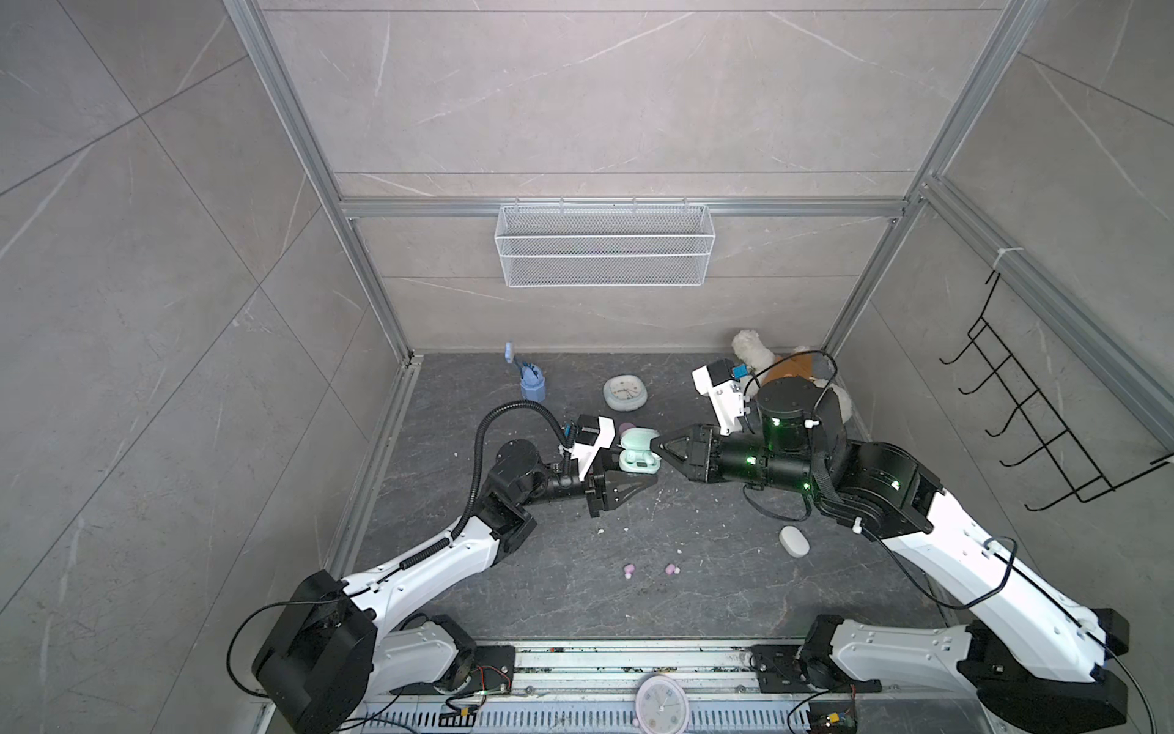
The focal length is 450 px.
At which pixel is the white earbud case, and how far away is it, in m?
(798, 545), 0.852 m
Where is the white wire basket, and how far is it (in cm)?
(537, 255), 95.5 cm
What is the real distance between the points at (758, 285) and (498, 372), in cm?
70.1
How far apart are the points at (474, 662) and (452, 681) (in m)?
0.038
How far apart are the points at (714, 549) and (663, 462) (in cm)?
21.8
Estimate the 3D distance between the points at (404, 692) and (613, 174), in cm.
100.3
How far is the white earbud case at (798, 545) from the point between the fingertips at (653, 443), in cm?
46.3
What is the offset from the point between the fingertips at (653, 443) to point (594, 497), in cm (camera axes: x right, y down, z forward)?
-7.9, 7.4, 0.9
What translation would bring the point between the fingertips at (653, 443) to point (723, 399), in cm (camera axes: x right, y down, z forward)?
7.7, -6.0, -5.4
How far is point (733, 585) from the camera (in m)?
0.844
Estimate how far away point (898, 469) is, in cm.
41.3
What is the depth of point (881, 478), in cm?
40.4
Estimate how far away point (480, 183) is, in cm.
90.2
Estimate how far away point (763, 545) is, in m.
0.891
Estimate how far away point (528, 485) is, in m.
0.588
